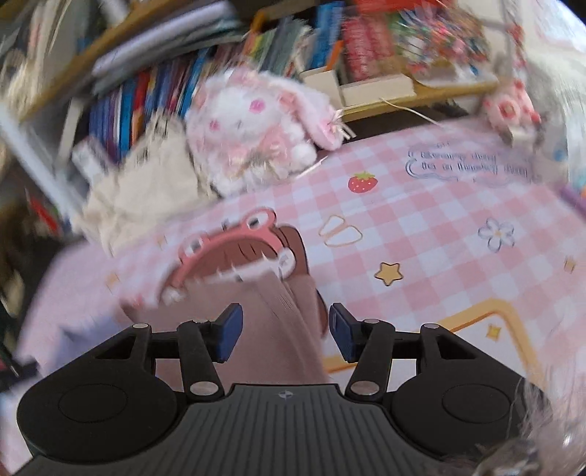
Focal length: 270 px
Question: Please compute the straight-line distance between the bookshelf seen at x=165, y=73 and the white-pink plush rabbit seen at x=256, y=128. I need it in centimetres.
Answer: About 23.2 centimetres.

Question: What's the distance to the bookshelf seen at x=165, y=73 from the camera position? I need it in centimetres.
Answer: I'd say 37.1 centimetres.

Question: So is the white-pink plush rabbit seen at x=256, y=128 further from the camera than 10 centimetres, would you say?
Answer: Yep

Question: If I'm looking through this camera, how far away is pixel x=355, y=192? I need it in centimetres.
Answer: Its depth is about 31.3 centimetres.

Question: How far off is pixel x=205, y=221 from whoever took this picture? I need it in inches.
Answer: It's roughly 14.9 inches from the lens.

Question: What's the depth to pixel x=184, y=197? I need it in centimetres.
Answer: About 38.7 centimetres from the camera.

